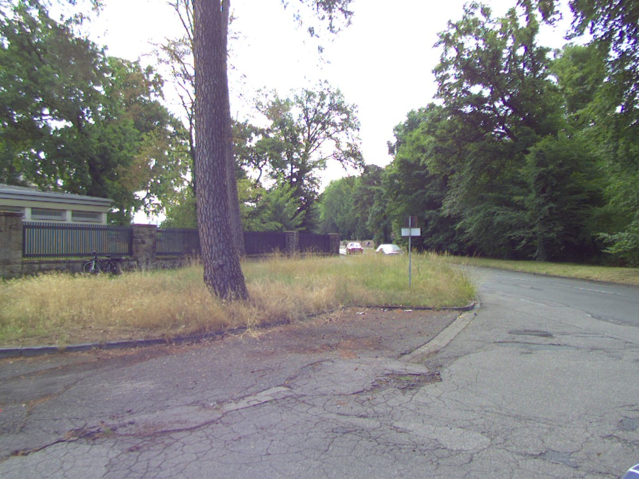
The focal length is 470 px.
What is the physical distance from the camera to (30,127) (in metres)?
27.7

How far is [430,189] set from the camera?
49.6m

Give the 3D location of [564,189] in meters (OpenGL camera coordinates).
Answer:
(14.53, 2.88, -29.95)

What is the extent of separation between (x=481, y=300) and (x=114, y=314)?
10057mm

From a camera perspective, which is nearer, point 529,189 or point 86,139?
point 86,139

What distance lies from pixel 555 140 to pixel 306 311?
26409mm

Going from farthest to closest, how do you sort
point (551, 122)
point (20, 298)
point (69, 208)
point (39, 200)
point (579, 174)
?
1. point (551, 122)
2. point (579, 174)
3. point (69, 208)
4. point (39, 200)
5. point (20, 298)

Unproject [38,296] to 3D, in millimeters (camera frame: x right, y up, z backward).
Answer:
(-5239, -1025, -8241)

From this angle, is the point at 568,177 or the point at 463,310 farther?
the point at 568,177

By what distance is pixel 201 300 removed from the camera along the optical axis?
7.91 metres

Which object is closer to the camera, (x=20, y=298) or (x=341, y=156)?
(x=20, y=298)

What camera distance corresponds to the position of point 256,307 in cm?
879

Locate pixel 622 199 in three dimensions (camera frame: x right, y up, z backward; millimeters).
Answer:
(17252, 2200, -29206)

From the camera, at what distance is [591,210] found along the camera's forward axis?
3048 cm

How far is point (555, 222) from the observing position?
3650 centimetres

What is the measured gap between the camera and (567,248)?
36.3 meters

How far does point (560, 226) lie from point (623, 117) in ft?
34.7

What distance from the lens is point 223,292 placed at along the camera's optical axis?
9.07m

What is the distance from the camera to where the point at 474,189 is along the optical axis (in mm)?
42610

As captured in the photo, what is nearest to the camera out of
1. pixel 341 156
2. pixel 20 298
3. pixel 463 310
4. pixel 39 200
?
pixel 20 298

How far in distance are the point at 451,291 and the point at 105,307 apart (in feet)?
27.8

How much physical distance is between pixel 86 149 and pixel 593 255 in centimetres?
3379

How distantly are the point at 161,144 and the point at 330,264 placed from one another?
1310 centimetres
